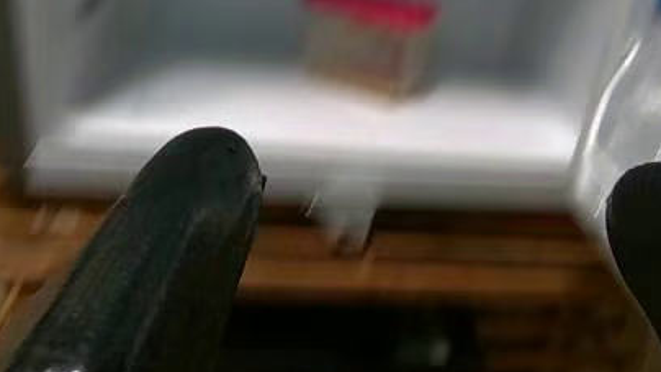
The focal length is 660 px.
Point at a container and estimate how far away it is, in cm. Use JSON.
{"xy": [368, 35], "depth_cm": 46.6}
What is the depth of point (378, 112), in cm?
46.4
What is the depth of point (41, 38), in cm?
35.6
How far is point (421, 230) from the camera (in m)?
0.415
